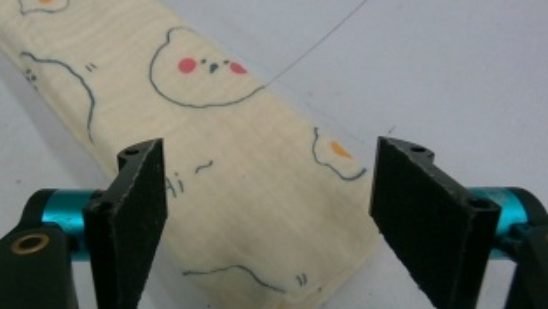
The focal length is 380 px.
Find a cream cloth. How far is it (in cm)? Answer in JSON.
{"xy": [269, 234], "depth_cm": 12.1}
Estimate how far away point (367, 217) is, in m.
0.121
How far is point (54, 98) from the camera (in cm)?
16.6
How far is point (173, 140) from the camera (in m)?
0.144
